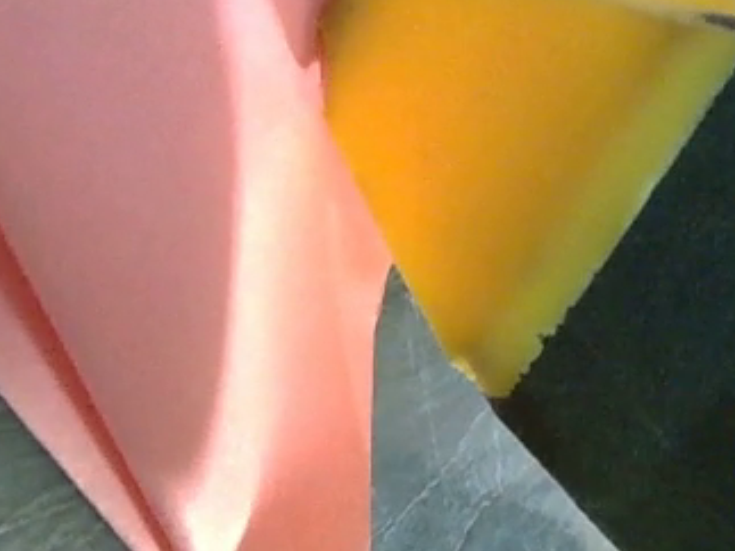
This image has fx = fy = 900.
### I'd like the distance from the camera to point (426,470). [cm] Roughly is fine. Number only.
13

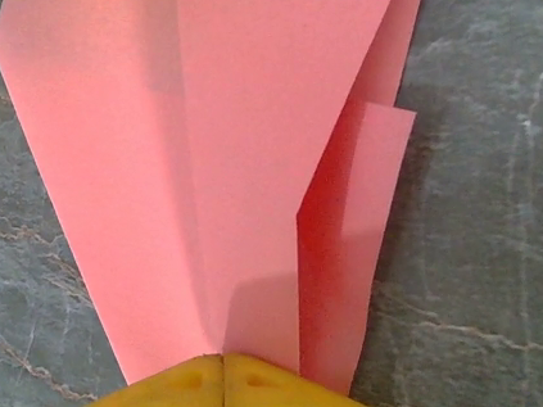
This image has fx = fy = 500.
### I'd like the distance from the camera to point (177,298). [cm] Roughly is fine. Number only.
10

